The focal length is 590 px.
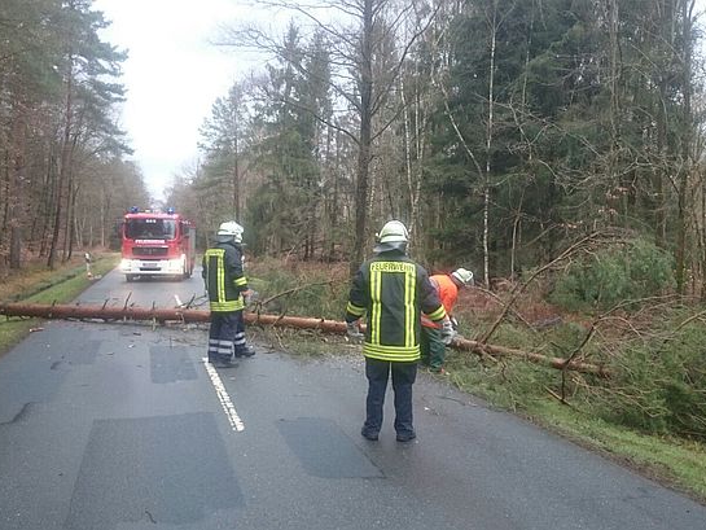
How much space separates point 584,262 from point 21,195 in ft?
87.3

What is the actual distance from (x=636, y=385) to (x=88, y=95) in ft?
103

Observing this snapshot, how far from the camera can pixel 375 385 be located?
531 centimetres

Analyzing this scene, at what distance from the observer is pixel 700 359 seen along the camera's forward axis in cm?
729

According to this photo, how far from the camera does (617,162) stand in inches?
608

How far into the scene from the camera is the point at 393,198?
89.7 ft

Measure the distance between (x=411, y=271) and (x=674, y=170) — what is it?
11934mm

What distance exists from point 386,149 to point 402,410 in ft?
63.5

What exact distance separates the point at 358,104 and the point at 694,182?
8.01 metres

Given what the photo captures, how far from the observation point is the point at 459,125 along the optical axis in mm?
18565

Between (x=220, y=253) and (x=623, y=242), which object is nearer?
(x=220, y=253)

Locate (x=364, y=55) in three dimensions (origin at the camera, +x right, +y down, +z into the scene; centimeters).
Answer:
(24, -447, 1267)

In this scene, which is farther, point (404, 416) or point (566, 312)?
point (566, 312)

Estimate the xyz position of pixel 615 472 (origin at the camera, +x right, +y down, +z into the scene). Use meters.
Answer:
(2.07, 1.64, 4.83)

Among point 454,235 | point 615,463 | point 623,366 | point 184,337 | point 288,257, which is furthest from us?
point 288,257

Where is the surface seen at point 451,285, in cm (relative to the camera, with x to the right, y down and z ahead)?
(131, 28, 802)

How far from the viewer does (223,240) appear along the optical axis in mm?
8250

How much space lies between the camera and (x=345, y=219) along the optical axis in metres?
30.5

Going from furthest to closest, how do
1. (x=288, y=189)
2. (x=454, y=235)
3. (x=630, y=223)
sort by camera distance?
(x=288, y=189), (x=454, y=235), (x=630, y=223)

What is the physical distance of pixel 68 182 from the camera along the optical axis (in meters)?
37.1

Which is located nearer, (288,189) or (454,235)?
(454,235)

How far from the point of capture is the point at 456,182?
18227 mm

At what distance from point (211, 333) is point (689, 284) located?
11.5 meters
